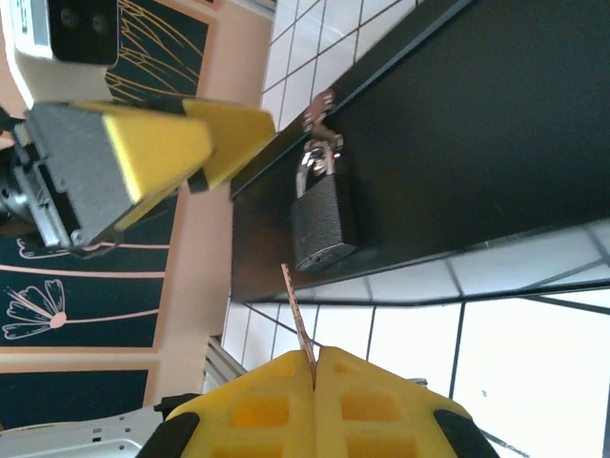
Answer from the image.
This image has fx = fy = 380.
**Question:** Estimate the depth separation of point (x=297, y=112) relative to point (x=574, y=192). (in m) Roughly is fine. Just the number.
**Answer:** 0.51

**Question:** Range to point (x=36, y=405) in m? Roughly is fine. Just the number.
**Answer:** 0.64

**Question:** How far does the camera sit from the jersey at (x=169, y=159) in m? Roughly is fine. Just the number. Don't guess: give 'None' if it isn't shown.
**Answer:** None

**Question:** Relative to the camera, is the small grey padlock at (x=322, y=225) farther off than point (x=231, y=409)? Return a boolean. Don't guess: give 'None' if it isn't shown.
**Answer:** true

